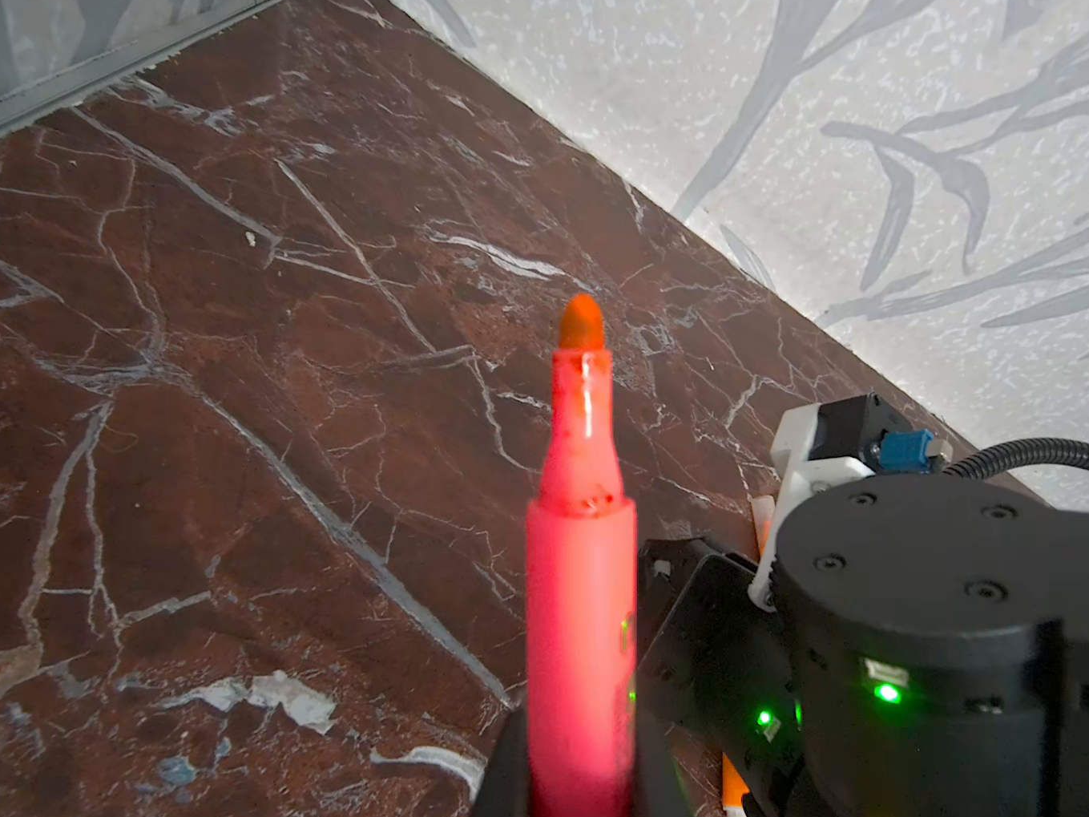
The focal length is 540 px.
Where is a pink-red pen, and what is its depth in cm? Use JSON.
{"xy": [580, 607], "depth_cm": 6.7}
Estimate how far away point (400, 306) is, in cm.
31.3
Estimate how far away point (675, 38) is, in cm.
46.3
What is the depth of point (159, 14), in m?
0.36
